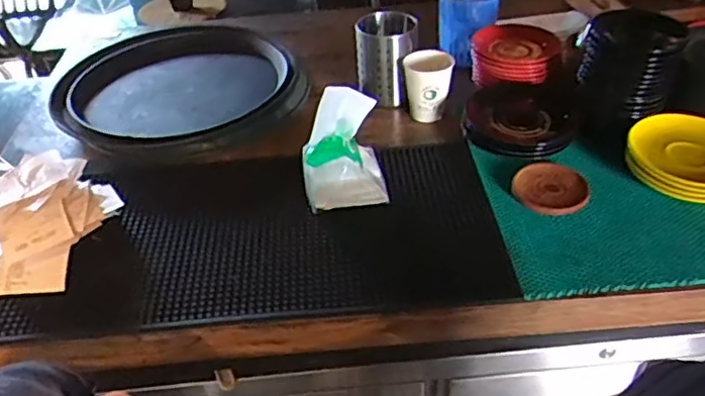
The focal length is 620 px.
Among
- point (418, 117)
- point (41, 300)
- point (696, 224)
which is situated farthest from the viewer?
point (418, 117)

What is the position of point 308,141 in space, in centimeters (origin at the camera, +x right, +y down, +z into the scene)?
(-5.8, -7.3, 81.1)

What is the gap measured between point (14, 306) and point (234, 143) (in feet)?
1.223

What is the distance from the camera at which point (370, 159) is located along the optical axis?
85.0cm

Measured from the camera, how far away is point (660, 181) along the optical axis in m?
0.821

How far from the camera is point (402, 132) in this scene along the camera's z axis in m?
0.987

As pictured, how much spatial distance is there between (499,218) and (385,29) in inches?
15.32

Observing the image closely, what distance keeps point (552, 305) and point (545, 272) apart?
1.62 inches

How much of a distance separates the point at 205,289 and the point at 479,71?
0.576 meters

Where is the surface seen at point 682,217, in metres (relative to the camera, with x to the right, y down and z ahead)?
(0.423, 0.025, 0.793)

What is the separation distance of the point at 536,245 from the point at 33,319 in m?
0.588

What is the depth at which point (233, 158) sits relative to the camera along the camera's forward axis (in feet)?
3.022

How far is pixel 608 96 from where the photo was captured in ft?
2.959

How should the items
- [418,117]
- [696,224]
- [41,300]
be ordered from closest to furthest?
[41,300] < [696,224] < [418,117]

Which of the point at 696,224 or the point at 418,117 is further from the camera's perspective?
the point at 418,117

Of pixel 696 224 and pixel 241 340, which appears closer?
pixel 241 340

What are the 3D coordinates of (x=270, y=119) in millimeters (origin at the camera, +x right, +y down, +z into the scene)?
(-132, -126, 995)

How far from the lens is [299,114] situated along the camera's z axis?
101.0 cm

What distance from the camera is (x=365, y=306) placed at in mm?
682

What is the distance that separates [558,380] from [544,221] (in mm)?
231

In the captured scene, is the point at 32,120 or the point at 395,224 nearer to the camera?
the point at 395,224

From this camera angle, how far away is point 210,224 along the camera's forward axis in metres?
0.804

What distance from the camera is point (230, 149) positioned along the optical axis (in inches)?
36.47
